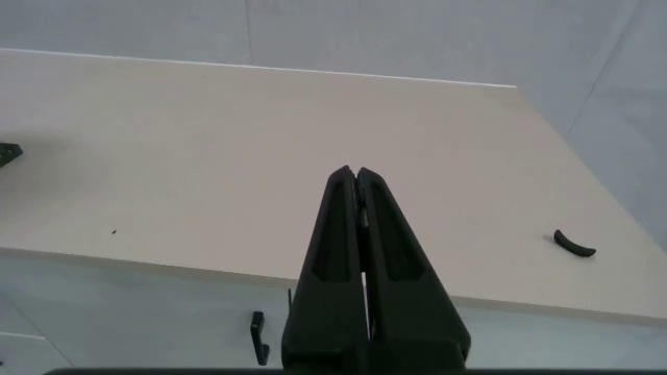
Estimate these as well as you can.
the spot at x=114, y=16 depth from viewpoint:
78.5 centimetres
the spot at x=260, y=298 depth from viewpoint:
38.1 centimetres
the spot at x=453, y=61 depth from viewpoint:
77.4 centimetres
